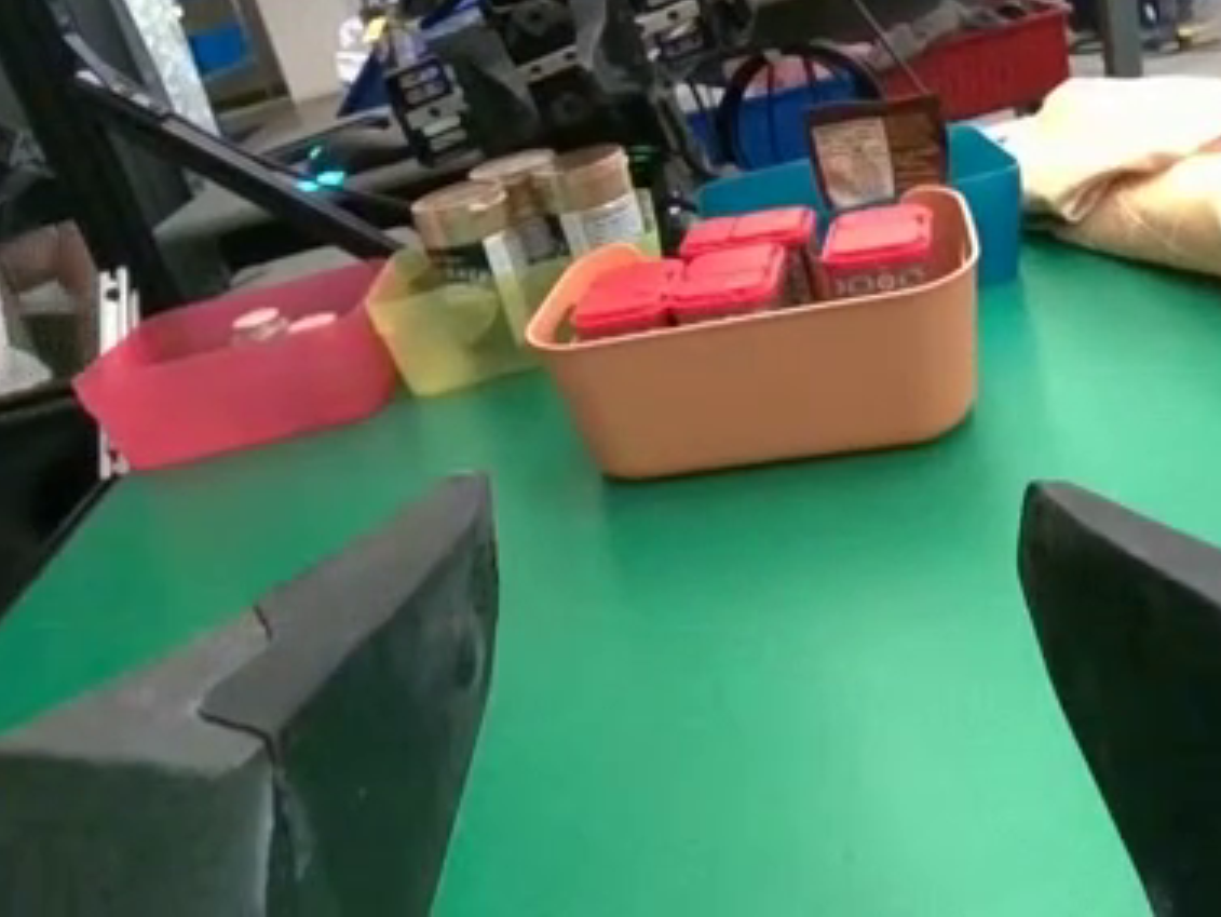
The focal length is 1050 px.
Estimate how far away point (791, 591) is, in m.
0.39
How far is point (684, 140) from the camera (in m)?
0.73
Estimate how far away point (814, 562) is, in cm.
40.5
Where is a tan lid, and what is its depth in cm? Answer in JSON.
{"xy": [464, 215], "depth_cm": 61.7}
